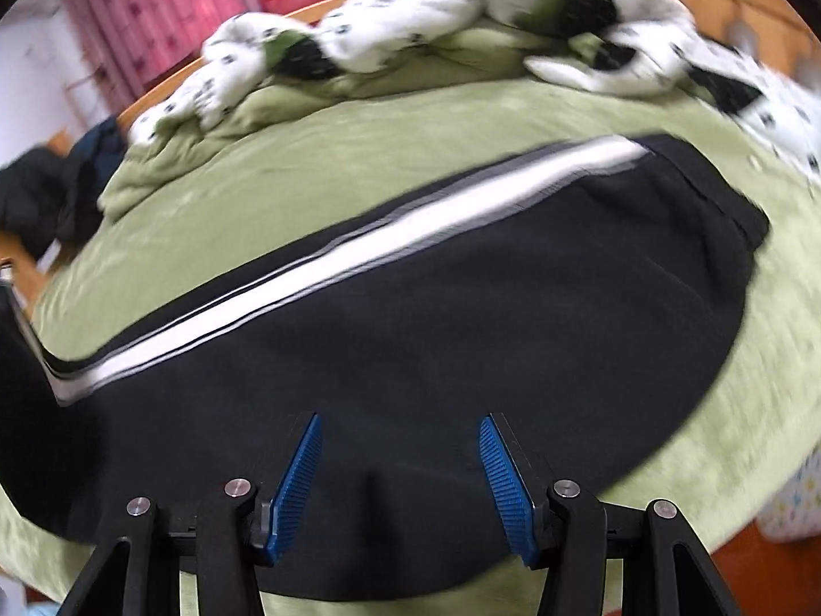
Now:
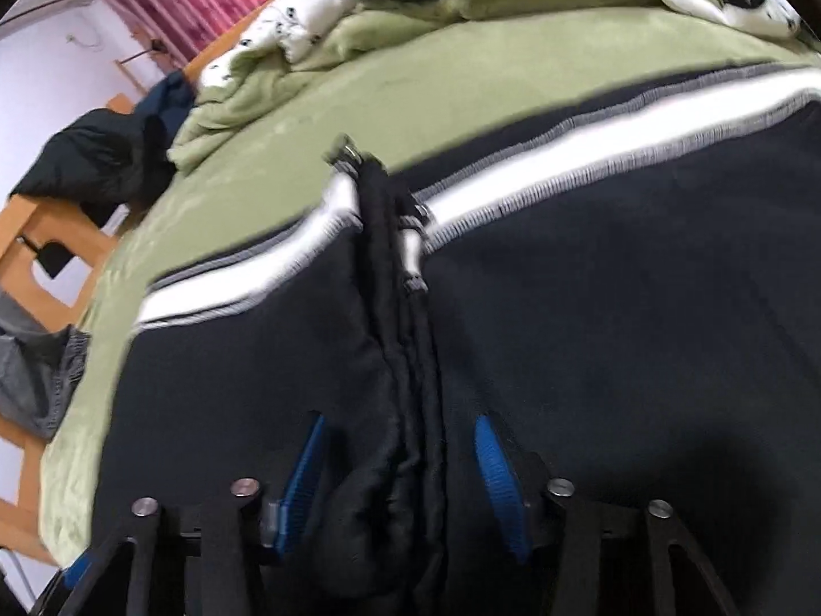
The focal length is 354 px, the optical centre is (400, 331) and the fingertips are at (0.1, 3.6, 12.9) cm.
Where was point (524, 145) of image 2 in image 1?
[306, 259]
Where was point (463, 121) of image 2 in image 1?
[298, 223]
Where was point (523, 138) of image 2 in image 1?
[309, 252]
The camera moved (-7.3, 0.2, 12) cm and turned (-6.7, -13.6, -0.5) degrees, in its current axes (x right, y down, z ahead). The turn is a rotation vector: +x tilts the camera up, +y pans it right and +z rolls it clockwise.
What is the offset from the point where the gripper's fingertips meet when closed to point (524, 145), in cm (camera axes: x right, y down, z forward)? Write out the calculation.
Match in image 1: (306, 259)
Lens distortion: too large to triangulate
Depth by eye ≈ 15.9 cm
Right of the camera ≈ 6.5 cm
Down from the camera ≈ -9.7 cm
Offset = (right, down, depth) − fingertips = (6.5, -9.7, 15.9) − (0.1, 3.6, 12.9) = (6.4, -13.3, 3.0) cm
Would closing now pinch that exact spot? no
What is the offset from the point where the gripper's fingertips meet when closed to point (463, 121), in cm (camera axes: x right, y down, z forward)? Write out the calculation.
Match in image 1: (298, 223)
Lens distortion: too large to triangulate
Depth by eye ≈ 23.6 cm
Right of the camera ≈ 4.8 cm
Down from the camera ≈ -16.2 cm
Offset = (right, down, depth) − fingertips = (4.8, -16.2, 23.6) − (0.1, 3.6, 12.9) = (4.7, -19.8, 10.7) cm
Would closing now pinch that exact spot? no
